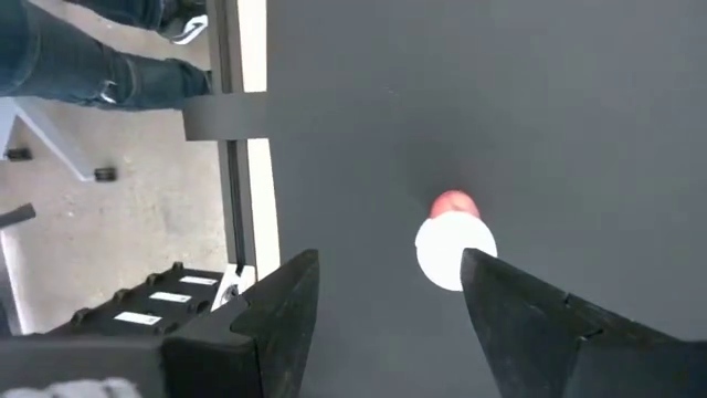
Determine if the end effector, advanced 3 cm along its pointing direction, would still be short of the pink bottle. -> No
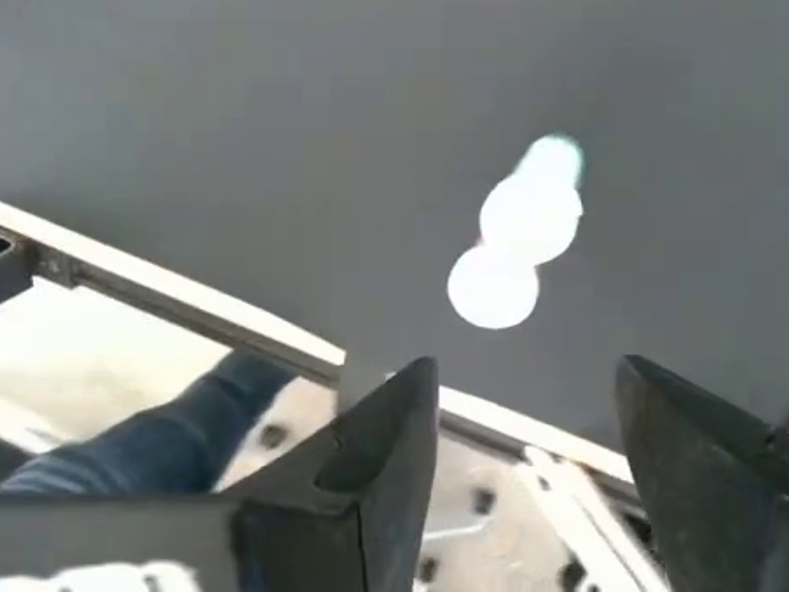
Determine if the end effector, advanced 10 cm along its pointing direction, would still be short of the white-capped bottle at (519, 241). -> No
